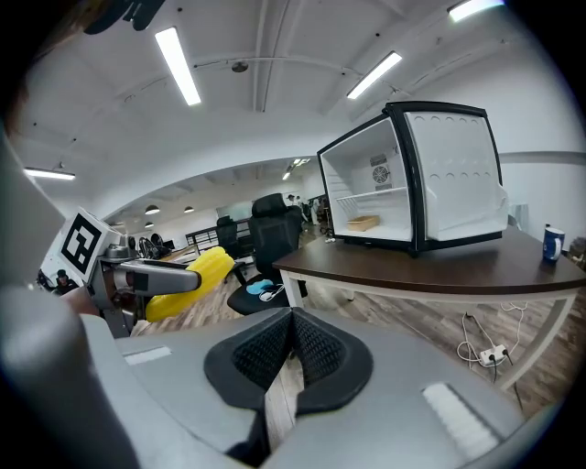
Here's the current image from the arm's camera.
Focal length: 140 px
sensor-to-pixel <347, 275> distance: 41.0 centimeters
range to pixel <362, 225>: 61.9 centimeters
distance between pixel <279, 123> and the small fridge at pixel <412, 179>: 360.4 centimeters
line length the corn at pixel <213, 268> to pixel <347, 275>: 37.6 centimeters
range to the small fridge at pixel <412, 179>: 31.5 centimeters
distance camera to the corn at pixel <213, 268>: 17.0 centimeters
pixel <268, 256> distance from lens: 118.9 centimeters
